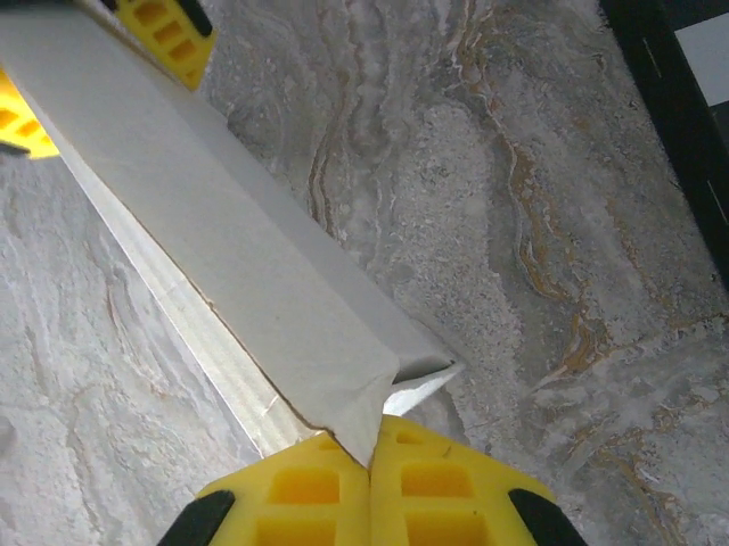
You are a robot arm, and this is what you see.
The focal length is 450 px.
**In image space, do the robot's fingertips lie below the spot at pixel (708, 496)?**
Nope.

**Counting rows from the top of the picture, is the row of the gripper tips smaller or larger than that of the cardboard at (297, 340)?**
Larger.

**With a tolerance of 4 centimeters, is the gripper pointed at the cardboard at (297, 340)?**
Yep.

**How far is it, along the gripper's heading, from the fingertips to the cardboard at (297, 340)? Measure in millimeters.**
10 millimeters.

